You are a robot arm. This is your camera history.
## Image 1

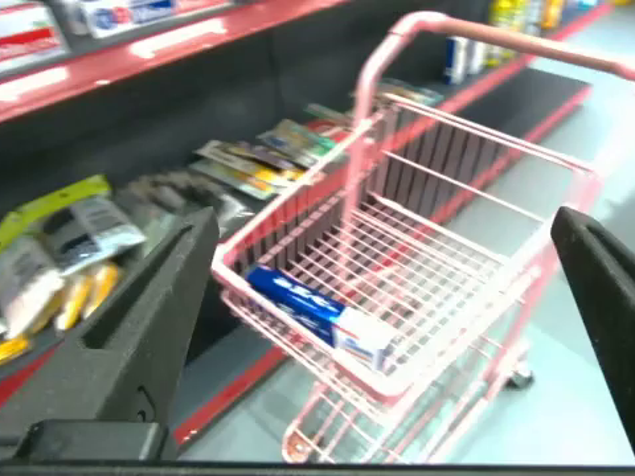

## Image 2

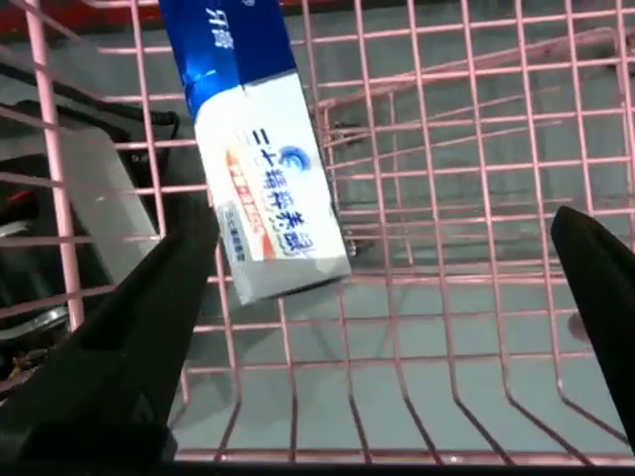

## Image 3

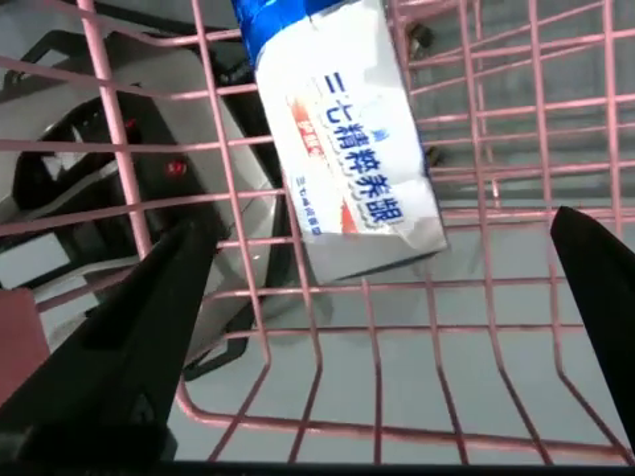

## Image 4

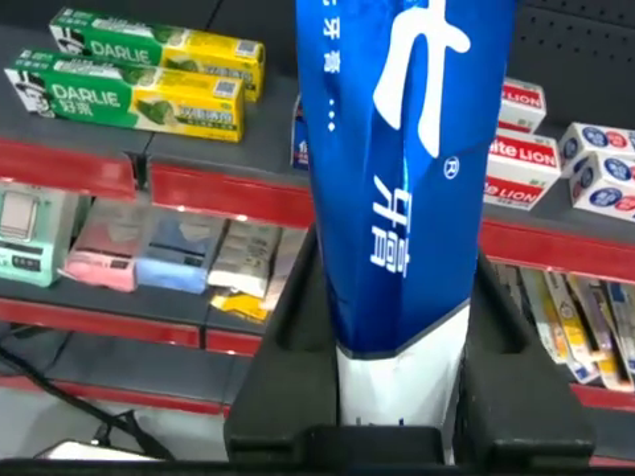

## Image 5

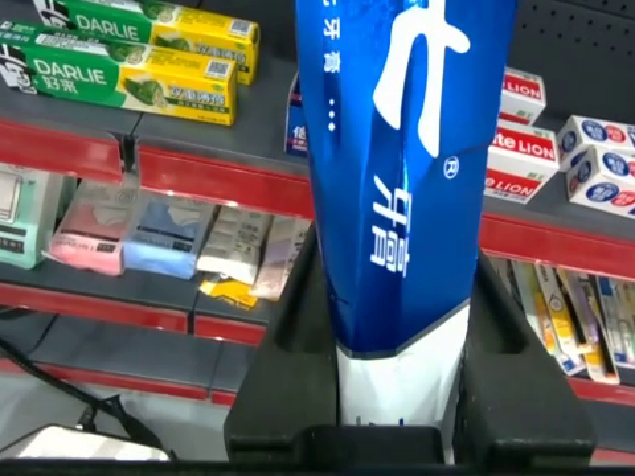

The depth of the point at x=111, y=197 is 0.8 metres.
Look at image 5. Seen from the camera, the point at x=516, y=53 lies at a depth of 0.6 metres.
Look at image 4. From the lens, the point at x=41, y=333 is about 1.1 metres away.
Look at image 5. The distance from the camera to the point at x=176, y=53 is 0.4 metres.
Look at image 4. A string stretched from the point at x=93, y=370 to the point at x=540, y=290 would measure 1.0 metres.
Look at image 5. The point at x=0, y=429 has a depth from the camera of 1.0 metres.
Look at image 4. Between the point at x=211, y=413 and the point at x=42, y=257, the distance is 0.5 metres.
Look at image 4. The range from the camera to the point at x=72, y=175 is 0.4 metres.
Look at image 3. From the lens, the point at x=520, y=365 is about 0.8 metres away.
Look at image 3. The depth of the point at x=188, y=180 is 0.6 metres.
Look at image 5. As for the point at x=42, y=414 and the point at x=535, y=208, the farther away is the point at x=42, y=414.
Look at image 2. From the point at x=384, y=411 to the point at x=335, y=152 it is 0.5 metres.
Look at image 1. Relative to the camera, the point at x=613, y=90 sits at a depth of 2.1 metres.
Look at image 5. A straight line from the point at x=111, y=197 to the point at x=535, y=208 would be 0.7 metres long.
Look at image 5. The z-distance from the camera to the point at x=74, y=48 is 0.4 metres.
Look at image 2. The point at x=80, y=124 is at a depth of 0.6 metres.
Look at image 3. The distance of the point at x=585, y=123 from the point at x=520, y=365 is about 0.4 metres.
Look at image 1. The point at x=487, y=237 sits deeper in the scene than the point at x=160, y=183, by 0.5 metres.
